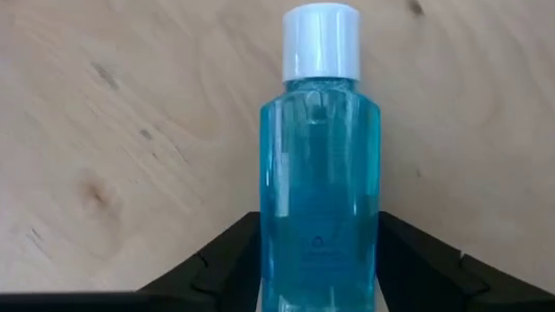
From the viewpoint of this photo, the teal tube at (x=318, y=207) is 3.5 inches away.
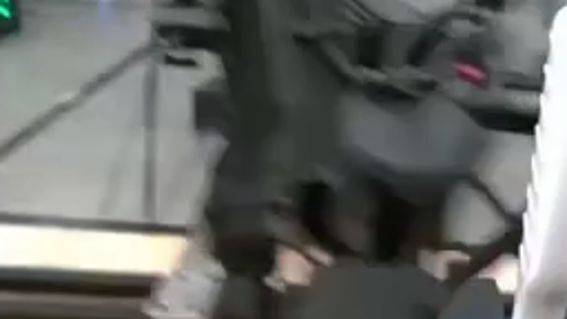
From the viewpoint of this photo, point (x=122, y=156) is 132.1 inches away.
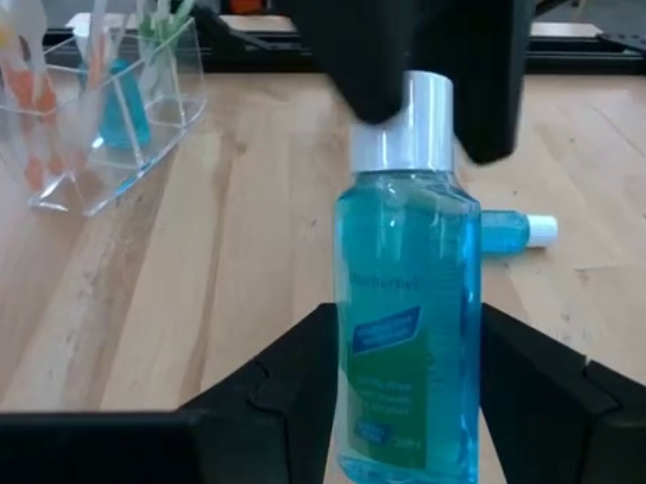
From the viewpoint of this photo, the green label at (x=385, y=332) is 3.5 inches away.
